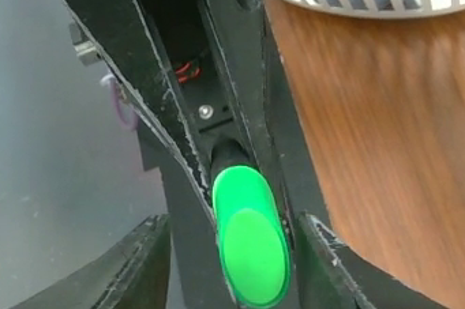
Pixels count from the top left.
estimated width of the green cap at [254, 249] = 1.4 cm
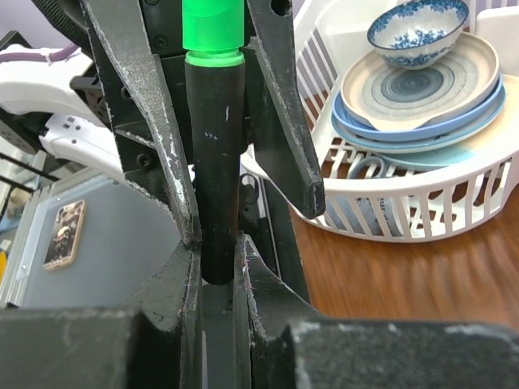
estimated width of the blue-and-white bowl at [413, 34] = 12.1 cm
